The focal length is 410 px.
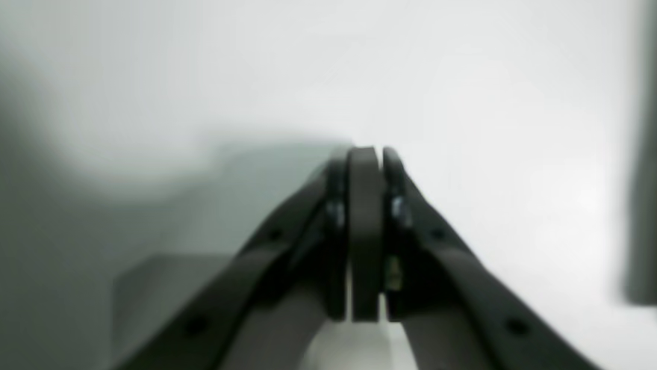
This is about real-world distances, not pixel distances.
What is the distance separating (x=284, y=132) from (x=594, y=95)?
0.100 metres

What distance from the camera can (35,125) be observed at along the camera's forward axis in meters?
0.139

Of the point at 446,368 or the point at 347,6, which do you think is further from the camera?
the point at 347,6

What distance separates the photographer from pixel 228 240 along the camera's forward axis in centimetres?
13.5

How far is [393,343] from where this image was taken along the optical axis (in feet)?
0.428

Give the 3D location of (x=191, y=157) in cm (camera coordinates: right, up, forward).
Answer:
(-4.4, 0.9, 13.4)

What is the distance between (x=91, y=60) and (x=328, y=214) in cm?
9.8

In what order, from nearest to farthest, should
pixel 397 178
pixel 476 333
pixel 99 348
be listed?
pixel 476 333 → pixel 397 178 → pixel 99 348

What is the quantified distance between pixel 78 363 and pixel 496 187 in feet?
0.491

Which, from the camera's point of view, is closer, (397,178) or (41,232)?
(397,178)

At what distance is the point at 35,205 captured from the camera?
0.141 m

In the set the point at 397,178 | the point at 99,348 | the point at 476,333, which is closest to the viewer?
the point at 476,333

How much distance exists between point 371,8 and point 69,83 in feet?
0.328

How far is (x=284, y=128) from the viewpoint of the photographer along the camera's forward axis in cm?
13.1

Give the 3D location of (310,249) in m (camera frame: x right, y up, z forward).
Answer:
(-0.003, -0.013, 0.086)

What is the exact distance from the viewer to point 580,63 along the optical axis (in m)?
0.122

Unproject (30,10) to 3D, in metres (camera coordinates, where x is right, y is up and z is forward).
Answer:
(-0.096, 0.056, 0.136)

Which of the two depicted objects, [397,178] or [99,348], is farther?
[99,348]

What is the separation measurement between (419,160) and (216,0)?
0.082 meters

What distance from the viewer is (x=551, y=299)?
125 mm

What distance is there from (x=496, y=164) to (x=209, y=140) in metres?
0.092

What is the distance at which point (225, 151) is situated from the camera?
133 mm

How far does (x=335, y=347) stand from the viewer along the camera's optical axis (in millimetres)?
132
